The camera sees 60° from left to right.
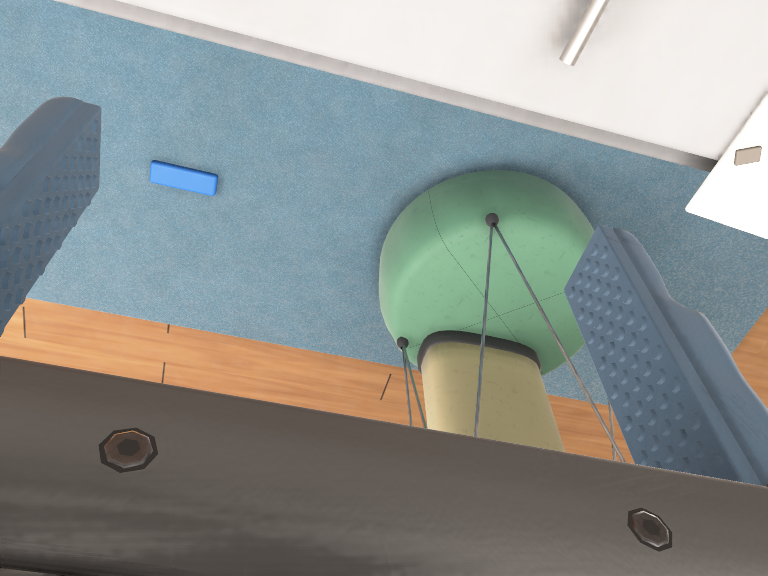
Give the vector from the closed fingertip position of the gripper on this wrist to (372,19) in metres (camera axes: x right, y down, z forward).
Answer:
(-0.004, -0.229, 0.464)

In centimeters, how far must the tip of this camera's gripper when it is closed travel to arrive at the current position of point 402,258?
131.1

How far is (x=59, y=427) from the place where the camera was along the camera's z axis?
5.8cm

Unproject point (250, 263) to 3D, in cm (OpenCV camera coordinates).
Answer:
(-33.4, -6.1, 167.0)

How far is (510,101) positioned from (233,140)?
94.0 cm

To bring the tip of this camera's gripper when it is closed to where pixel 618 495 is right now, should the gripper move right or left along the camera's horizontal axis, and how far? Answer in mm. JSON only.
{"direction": "right", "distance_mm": 31}

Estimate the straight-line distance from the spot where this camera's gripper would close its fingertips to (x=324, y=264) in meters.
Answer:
1.534

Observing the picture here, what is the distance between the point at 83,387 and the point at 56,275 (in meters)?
1.799

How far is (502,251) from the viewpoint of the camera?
140.8 centimetres

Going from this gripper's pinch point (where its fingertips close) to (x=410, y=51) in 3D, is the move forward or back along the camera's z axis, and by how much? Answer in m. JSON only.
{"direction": "forward", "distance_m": 0.482}

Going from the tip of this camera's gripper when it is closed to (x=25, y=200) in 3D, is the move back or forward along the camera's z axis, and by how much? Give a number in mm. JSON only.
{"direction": "back", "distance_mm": 46}

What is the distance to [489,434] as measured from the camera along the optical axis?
50.90 inches

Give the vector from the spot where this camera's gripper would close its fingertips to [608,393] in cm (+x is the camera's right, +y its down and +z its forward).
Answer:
(5.2, 4.0, -1.6)

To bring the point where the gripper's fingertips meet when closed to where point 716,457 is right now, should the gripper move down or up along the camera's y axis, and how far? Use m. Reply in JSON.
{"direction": "down", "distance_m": 0.044}

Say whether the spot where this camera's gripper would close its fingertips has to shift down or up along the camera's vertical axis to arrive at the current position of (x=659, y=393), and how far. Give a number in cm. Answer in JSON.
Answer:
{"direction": "down", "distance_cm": 3.7}

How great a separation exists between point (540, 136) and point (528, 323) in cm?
42.1

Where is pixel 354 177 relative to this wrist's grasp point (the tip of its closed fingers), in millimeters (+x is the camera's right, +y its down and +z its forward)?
(-62, -236, 1385)

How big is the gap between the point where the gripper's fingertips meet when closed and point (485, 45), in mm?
535

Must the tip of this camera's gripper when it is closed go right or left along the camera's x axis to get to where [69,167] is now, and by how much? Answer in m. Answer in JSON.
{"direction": "left", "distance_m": 0.051}

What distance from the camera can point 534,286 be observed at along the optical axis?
146.4 cm
